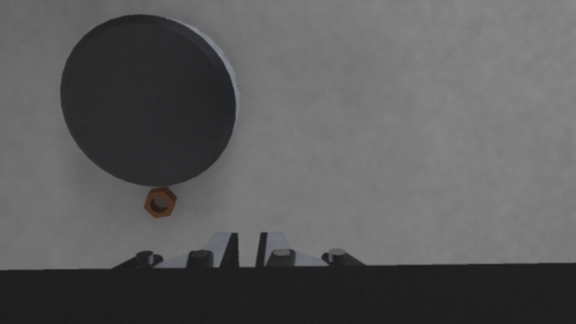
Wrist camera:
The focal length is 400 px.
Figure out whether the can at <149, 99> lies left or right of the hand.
left
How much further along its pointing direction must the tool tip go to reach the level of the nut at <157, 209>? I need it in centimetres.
10.6 cm
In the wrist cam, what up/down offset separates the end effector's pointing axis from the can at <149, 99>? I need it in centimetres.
4.7 cm up
